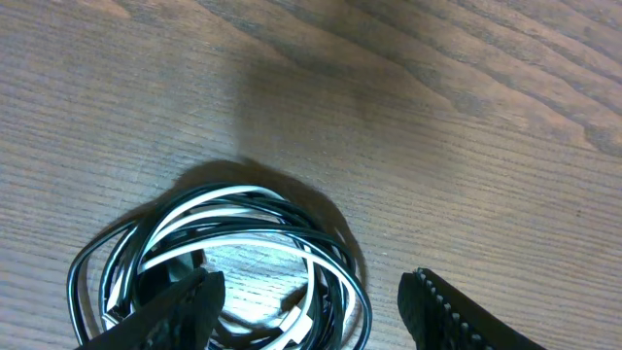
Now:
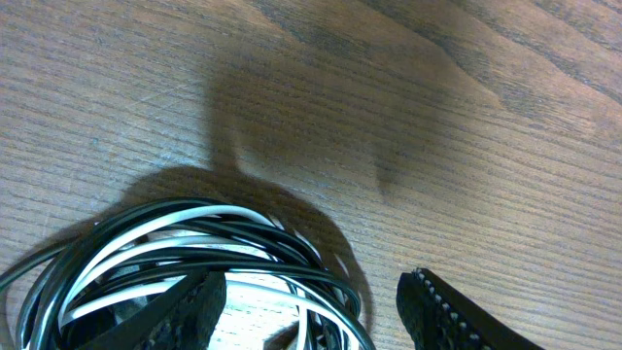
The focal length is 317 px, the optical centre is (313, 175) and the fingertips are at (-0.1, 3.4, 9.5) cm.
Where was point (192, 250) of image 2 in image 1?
[225, 218]
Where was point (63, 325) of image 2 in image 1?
[139, 273]
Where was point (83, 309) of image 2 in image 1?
[151, 262]
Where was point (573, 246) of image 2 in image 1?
[523, 217]
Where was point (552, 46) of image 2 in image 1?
[487, 63]
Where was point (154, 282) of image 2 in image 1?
[199, 241]
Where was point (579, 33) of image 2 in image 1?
[506, 53]
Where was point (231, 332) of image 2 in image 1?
[255, 292]
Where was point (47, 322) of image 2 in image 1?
[130, 273]
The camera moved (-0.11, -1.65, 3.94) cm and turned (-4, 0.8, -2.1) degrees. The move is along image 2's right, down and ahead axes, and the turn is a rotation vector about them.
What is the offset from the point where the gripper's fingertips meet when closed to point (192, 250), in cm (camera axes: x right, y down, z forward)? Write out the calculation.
In image 1: (225, 218)
Lens distortion: small
Without the rotation = (225, 218) rotated by (4, -0.8, 2.1) degrees = (220, 192)
Shift in y = 192 - 250 = -58 px
Pixels from centre = 192 - 175 = 17 px
Depth = (focal length * move down - pixels from centre * move ahead) / shift = (317 * (-1.65) - 17 * 3.94) / (-58) = (-523.05 - 66.98) / (-58) = -590.03 / (-58) = 10.2 cm
Right of the camera = (x - centre x) * depth / focal length = (192 - 313) * 10.2 / 317 = -3.9 cm
Down from the camera = (y - centre y) * depth / focal length = (250 - 175) * 10.2 / 317 = 2.4 cm
Offset = (right, down, depth) - fingertips = (-3.9, 2.4, 10.2) - (-0.1, 3.4, 9.5) = (-3.8, -1.0, 0.7) cm
Between the fingers? maybe
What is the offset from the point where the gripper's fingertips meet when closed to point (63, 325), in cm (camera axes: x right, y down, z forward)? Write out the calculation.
In image 1: (139, 273)
Lens distortion: small
Without the rotation = (139, 273) rotated by (4, -0.8, 2.1) degrees = (133, 243)
Shift in y = 243 - 325 = -82 px
Pixels from centre = 243 - 175 = 68 px
Depth = (focal length * move down - pixels from centre * move ahead) / shift = (317 * (-1.65) - 68 * 3.94) / (-82) = (-523.05 - 267.92) / (-82) = -790.97 / (-82) = 9.6 cm
Right of the camera = (x - centre x) * depth / focal length = (63 - 313) * 9.6 / 317 = -7.6 cm
Down from the camera = (y - centre y) * depth / focal length = (325 - 175) * 9.6 / 317 = 4.5 cm
Offset = (right, down, depth) - fingertips = (-7.6, 4.5, 9.6) - (-0.1, 3.4, 9.5) = (-7.5, 1.1, 0.1) cm
Between the fingers? no
